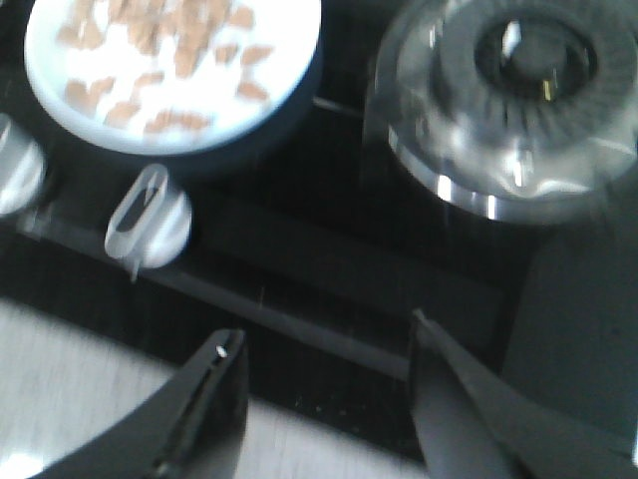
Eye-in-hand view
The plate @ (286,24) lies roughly 10.8 inches from the fingertips.
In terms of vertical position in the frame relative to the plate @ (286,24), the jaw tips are further down.
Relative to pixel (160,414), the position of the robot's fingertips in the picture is higher.
